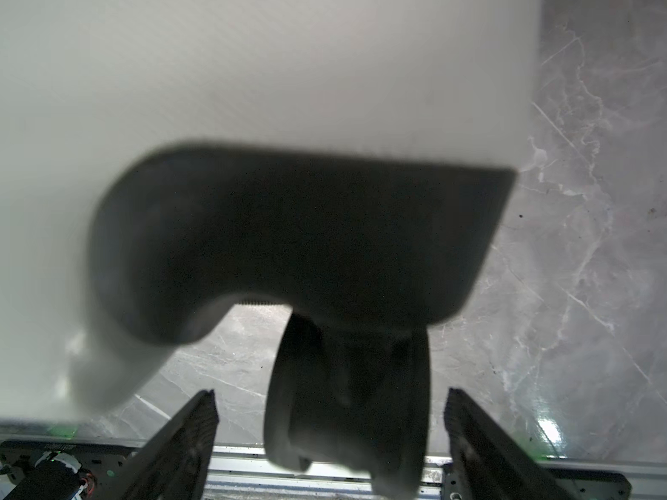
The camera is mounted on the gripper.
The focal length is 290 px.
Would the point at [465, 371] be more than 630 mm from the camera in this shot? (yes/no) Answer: no
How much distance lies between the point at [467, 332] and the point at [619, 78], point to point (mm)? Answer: 233 mm
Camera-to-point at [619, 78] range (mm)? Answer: 220 mm
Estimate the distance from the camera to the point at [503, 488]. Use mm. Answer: 67 mm
